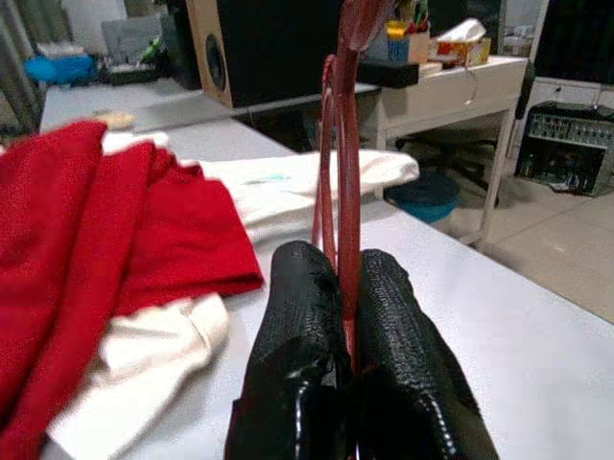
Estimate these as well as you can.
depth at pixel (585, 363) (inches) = 8.3
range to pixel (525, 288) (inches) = 10.5
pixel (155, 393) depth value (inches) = 7.7
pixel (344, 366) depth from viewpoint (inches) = 2.5
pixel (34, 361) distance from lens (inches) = 7.8
